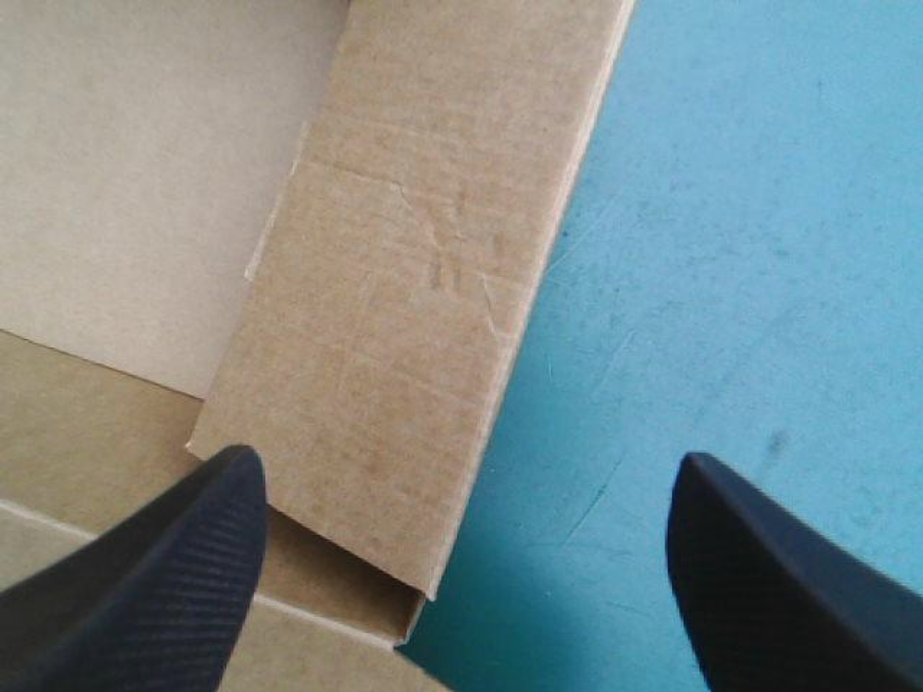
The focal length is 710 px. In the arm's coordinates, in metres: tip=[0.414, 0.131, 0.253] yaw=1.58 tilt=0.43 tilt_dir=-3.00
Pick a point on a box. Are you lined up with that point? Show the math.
Box: pixel (395, 263)
Going straight down, the gripper lands at: (476, 457)
Offset right in the picture ≈ -0.024 m
Offset up in the picture ≈ 0.050 m
Picture right, in the arm's axes = (cos(yaw), sin(yaw)) = (cos(1.58), sin(1.58)) = (-0.009, 1.000)
Picture up, in the arm's axes = (-sin(yaw), cos(yaw)) = (-1.000, -0.009)
Move = offset right × picture right + offset up × picture up = -0.024 × (-0.009, 1.000) + 0.050 × (-1.000, -0.009) = (-0.050, -0.024) m
New position = tip + move = (0.414, 0.131) + (-0.050, -0.024) = (0.364, 0.107) m
Length of the move = √((-0.050)² + (-0.024)²) = 0.055 m
Lined up (within 0.02 m)? 0.055 ≥ 0.02, so no
